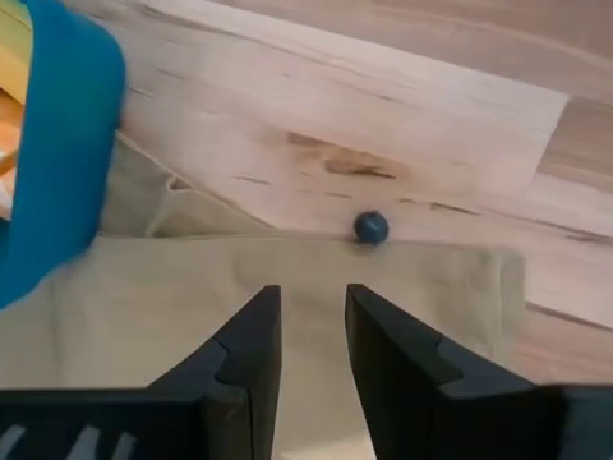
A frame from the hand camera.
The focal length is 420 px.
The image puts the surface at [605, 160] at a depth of 0.18 m.
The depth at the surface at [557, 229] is 0.19 m.
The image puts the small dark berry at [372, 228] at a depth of 0.18 m.
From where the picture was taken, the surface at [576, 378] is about 0.20 m away.
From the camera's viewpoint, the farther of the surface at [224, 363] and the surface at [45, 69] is the surface at [45, 69].
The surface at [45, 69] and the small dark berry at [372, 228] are 0.14 m apart.
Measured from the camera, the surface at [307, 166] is 0.19 m away.
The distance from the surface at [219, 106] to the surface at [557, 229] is 0.16 m.
